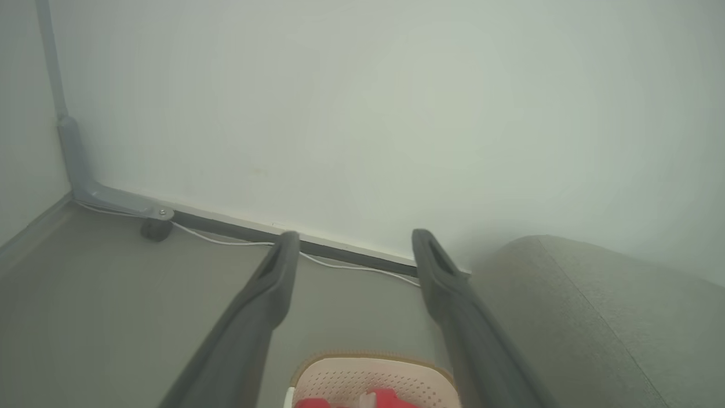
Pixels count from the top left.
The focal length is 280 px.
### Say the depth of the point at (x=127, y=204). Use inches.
25.2 in.

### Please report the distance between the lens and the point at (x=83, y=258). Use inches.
22.6 in.

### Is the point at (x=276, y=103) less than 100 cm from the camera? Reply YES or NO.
YES.

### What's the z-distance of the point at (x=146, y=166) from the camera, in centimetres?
64.6 cm.

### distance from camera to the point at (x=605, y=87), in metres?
0.577 m.

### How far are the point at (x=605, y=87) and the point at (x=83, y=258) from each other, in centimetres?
116.7 cm.

